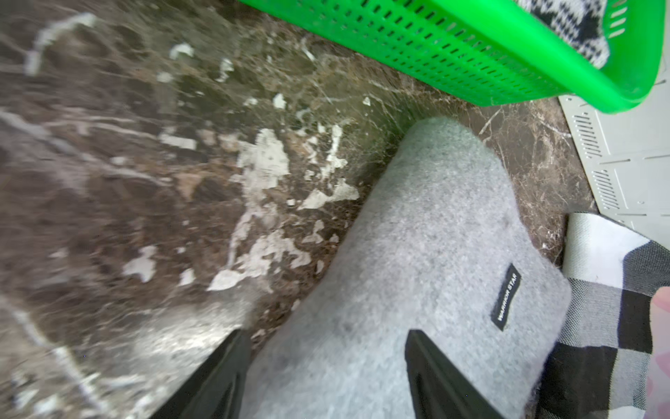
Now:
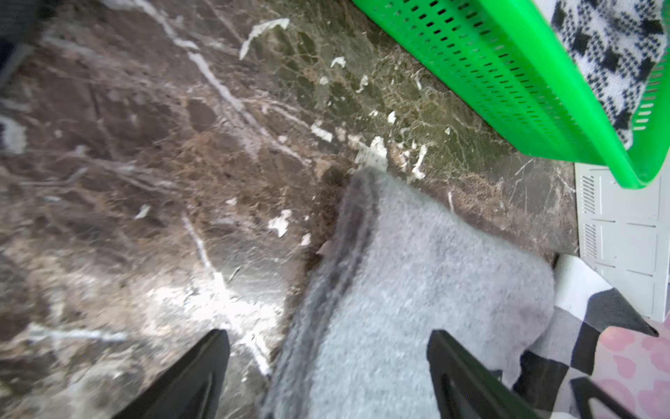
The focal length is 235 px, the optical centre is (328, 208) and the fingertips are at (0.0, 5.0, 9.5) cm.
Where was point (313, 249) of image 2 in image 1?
[201, 286]
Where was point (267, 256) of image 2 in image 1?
[132, 309]
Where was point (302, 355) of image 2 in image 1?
out of view
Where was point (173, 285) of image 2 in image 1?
out of view
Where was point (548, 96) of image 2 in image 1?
[458, 22]
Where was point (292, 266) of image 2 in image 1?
[175, 314]
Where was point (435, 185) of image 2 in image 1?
[366, 169]
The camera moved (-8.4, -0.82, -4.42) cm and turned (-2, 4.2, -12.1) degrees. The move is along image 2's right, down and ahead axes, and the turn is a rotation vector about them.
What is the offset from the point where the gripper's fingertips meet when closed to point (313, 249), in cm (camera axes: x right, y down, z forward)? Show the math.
In image 1: (201, 286)
Lens distortion: small
Corrected for the turn = (201, 286) rotated by (2, -4.2, 12.1) degrees = (166, 249)
Parallax in x = 166 − 313 = -147 px
Pixels from centre = 166 − 328 = -162 px
Depth = (focal length × move right − pixels from centre × move ahead) / parallax = (235 × (-8.4) − (-162) × (-4.42)) / (-147) = (-1974 − 716.04) / (-147) = -2690.04 / (-147) = 18.3 cm
Right of the camera ≈ -1.2 cm
Down from the camera ≈ 3.0 cm
Offset = (right, down, depth) − fingertips = (-1.2, 3.0, 18.3) − (0.0, 5.0, 9.5) = (-1.2, -2.0, 8.8) cm
Would the fingertips close on that exact spot? no
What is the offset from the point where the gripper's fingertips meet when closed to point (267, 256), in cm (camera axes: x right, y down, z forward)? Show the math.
In image 1: (132, 309)
Lens distortion: small
Corrected for the turn = (132, 309) rotated by (2, -4.2, 12.1) degrees = (86, 259)
Parallax in x = 86 − 267 = -181 px
Pixels from centre = 86 − 328 = -242 px
Depth = (focal length × move right − pixels from centre × move ahead) / parallax = (235 × (-8.4) − (-242) × (-4.42)) / (-181) = (-1974 − 1069.64) / (-181) = -3043.64 / (-181) = 16.8 cm
Right of the camera ≈ -4.3 cm
Down from the camera ≈ 3.2 cm
Offset = (right, down, depth) − fingertips = (-4.3, 3.2, 16.8) − (0.0, 5.0, 9.5) = (-4.3, -1.8, 7.3) cm
Would the fingertips close on that exact spot? no
